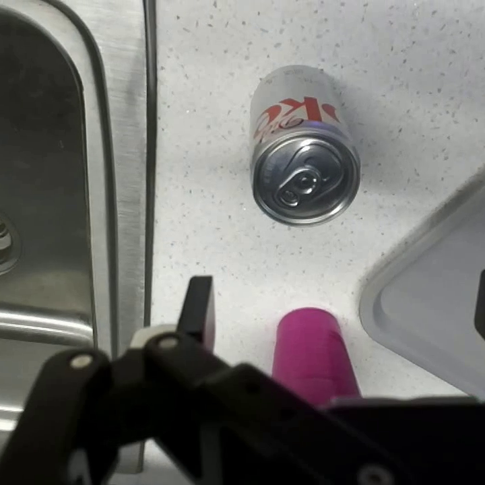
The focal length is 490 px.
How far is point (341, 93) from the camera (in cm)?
32.6
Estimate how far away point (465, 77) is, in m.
0.317
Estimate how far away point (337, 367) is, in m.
0.388
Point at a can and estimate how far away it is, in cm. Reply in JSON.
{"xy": [304, 152], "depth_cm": 22.9}
